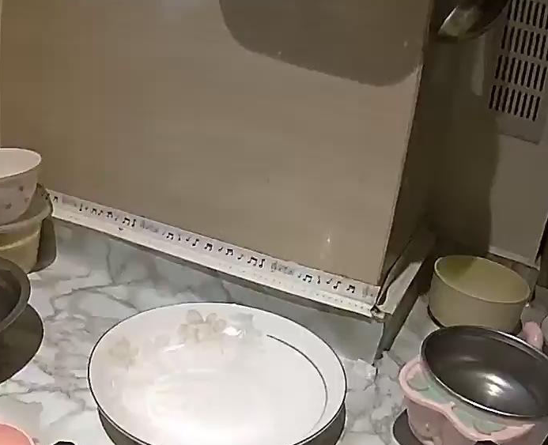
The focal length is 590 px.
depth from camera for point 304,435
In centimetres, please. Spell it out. Forty-one centimetres
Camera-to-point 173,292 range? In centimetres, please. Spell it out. Sixty-one centimetres
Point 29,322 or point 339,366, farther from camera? Point 29,322
